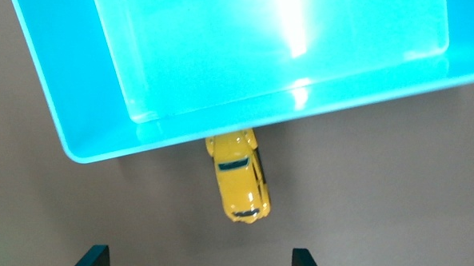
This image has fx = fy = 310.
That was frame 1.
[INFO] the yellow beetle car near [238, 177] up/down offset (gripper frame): Up: 2.4 cm.
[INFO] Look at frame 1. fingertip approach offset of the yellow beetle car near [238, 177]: 12.4 cm.
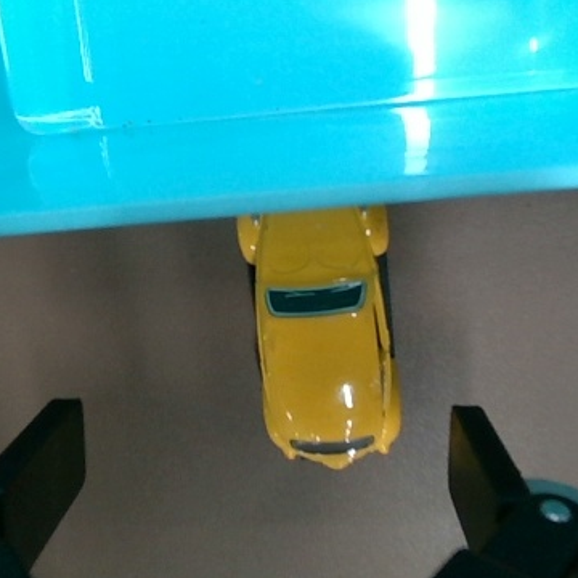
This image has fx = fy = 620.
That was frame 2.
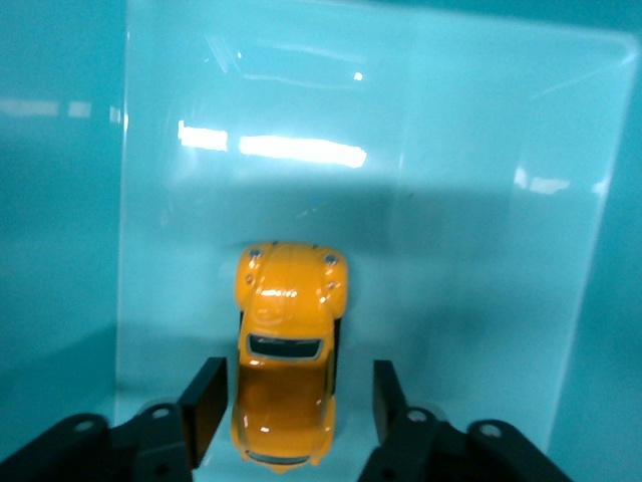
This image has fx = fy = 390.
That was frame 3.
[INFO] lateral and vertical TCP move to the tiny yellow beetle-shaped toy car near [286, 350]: Left: 0.5 cm, up: 2.0 cm.
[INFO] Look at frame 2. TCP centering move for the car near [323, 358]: Right: 1.5 cm, up: 1.2 cm.
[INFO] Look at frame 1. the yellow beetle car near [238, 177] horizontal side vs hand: Right.
